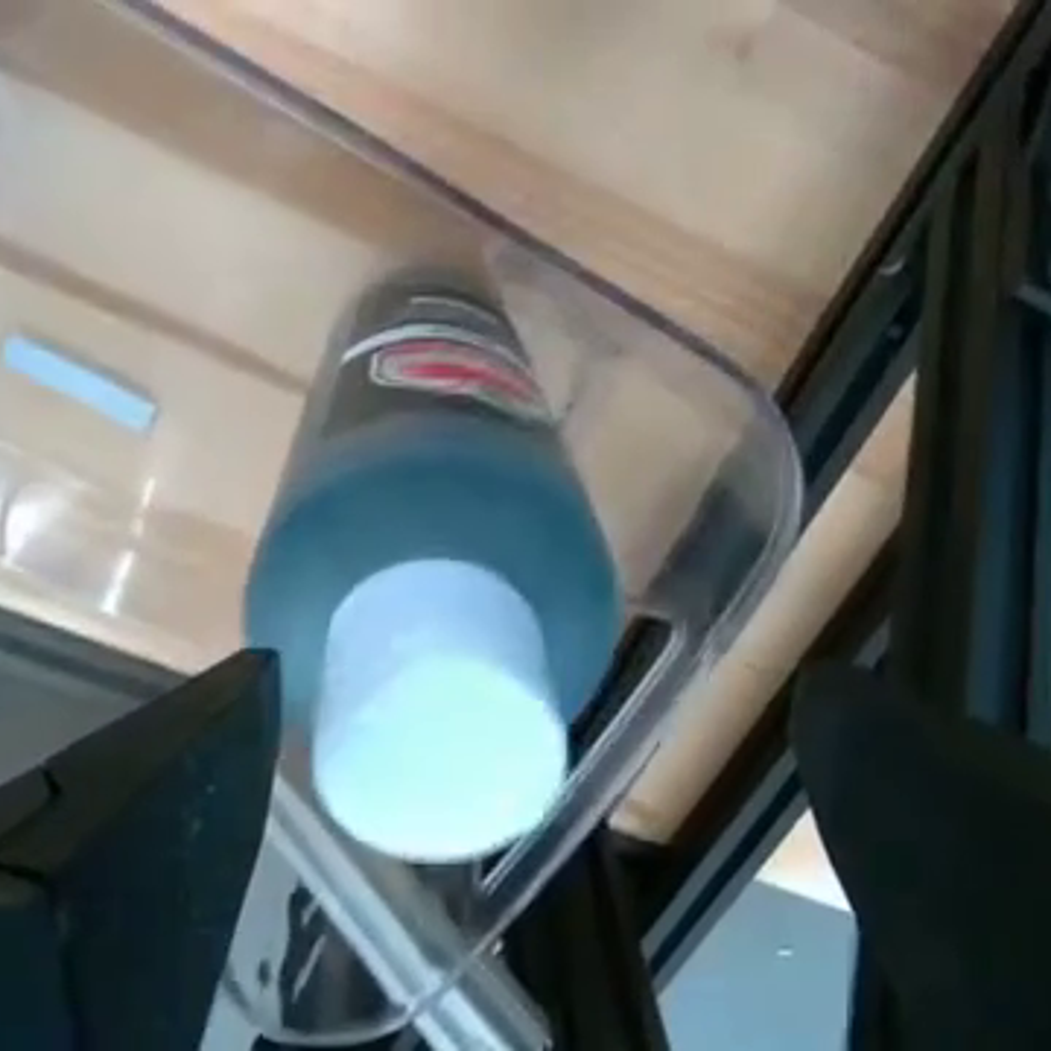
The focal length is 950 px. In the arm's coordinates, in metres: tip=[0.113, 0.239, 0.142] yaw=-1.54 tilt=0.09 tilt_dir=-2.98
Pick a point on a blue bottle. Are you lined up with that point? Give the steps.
Blue bottle: pixel (433, 582)
Where the gripper would land: (541, 692)
Gap right in the image: about -0.013 m
Gap up in the image: about 0.013 m
Image right, in the arm's axes = (cos(yaw), sin(yaw)) = (cos(-1.54), sin(-1.54)) = (0.031, -1.000)
Image up, in the arm's axes = (-sin(yaw), cos(yaw)) = (1.000, 0.031)
Move = gap right * image right + gap up * image up = -0.013 * (0.031, -1.000) + 0.013 * (1.000, 0.031) = (0.013, 0.013) m
Target = tip + move = (0.113, 0.239) + (0.013, 0.013) = (0.126, 0.252) m
Distance to move = sqrt(0.013^2 + 0.013^2) = 0.018 m
Lined up (within 0.02 m)? 0.018 < 0.02, so yes
